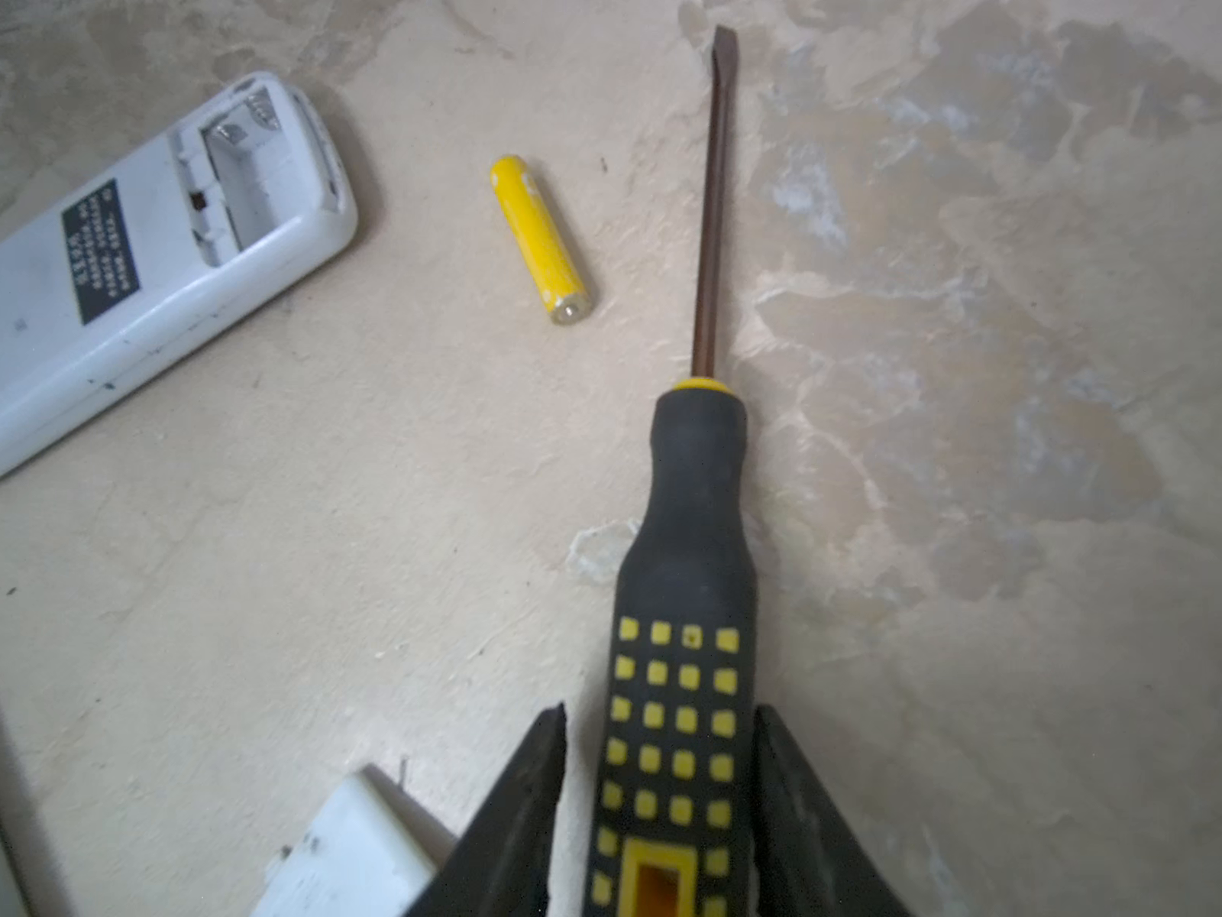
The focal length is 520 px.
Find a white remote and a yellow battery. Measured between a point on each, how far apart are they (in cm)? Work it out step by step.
White remote: pixel (224, 208), depth ≈ 13.3 cm
Yellow battery: pixel (565, 297), depth ≈ 11.7 cm
Difference in the image plane ≈ 9.4 cm
Depth difference = 13.3 − 11.7 = 1.6 cm
Straight-line distance = √(difference in the image plane² + depth difference²) = √(9.4² + 1.6²) = 9.5 cm
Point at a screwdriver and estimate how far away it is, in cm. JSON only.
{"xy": [672, 819], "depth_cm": 7.2}
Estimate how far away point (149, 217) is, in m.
0.13
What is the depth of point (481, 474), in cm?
12.0
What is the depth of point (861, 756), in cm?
9.6
